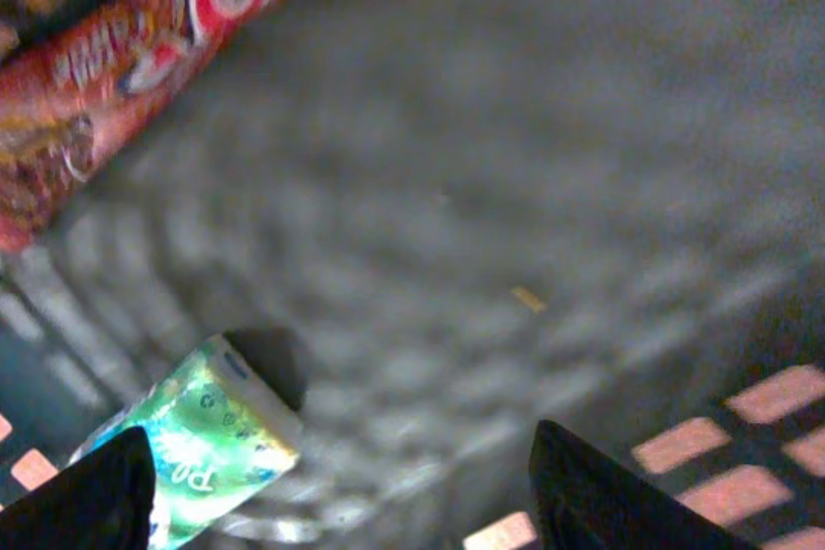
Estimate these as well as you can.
The range from the camera to the green packet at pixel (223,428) is 16.9 centimeters.
The left/right gap between the gripper fingers and the green packet measures 4.1 centimeters to the left.
